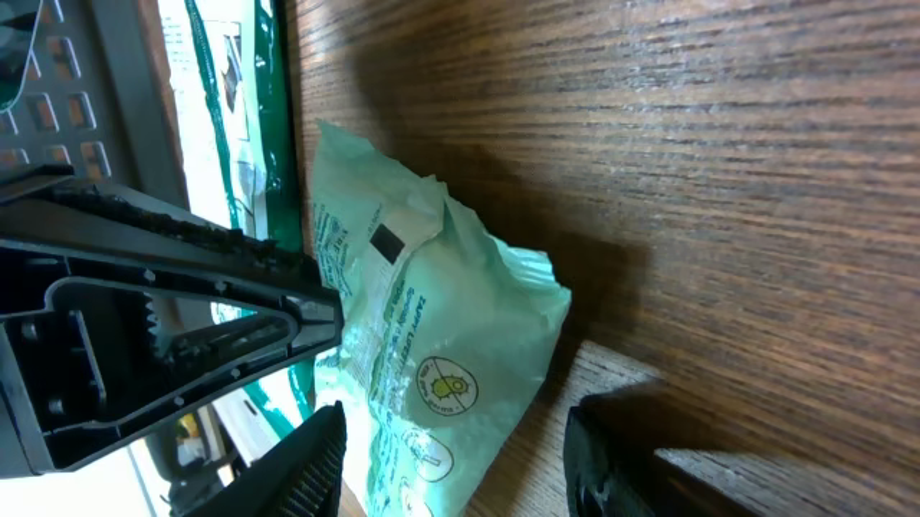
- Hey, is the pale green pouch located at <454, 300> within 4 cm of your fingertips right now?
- yep
